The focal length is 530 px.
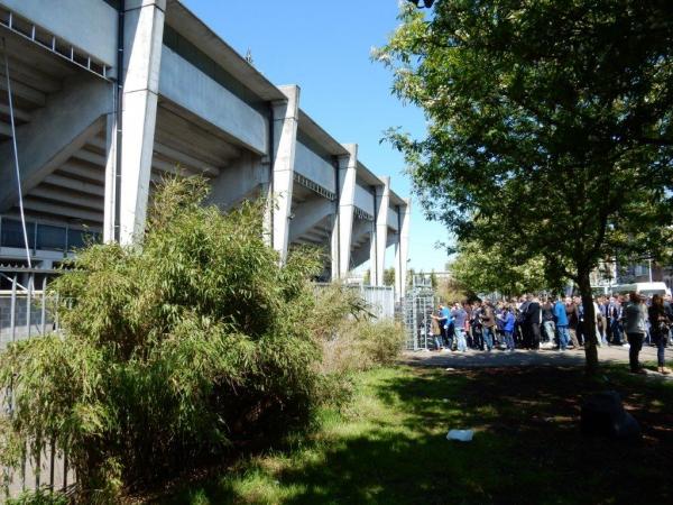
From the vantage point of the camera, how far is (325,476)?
5.18 metres

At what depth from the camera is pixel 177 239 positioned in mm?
4977

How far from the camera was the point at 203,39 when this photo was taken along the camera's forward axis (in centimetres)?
1509

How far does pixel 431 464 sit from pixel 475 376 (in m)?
6.36

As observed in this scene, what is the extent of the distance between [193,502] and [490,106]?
277 inches

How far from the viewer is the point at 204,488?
480 centimetres

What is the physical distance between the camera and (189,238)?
5.00 metres

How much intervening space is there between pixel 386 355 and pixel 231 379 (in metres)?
8.47

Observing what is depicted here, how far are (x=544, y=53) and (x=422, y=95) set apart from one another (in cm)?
446

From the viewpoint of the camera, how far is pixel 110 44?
39.0ft

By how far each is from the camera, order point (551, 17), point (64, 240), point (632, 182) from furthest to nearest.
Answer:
point (64, 240) > point (632, 182) > point (551, 17)

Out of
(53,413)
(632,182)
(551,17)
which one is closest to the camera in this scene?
(53,413)

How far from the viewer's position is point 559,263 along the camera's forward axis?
10219mm

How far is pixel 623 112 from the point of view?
23.2 feet

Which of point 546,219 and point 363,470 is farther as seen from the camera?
point 546,219

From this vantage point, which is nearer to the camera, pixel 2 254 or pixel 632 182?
pixel 632 182

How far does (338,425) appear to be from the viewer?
22.7ft

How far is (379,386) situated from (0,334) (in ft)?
21.9

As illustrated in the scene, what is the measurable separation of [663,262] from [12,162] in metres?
15.2

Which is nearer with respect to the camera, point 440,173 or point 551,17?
point 551,17

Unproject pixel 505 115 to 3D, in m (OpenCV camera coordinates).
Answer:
(2.67, -2.17, 8.39)

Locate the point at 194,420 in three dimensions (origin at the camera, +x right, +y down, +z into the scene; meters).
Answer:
(-1.23, 1.45, 4.60)

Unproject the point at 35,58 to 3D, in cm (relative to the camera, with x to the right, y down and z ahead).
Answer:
(-653, -419, 1151)
